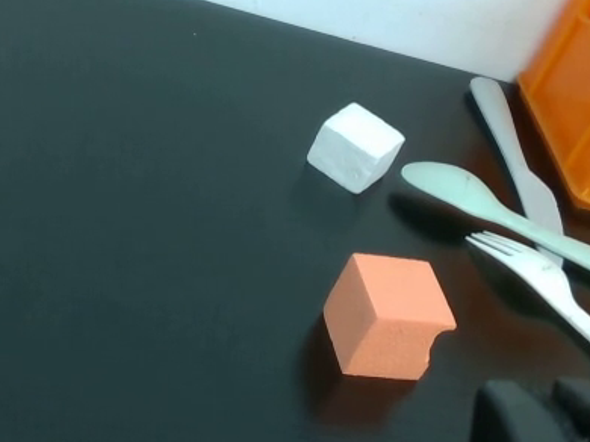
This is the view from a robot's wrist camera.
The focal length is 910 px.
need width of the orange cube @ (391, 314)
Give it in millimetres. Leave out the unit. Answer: 60
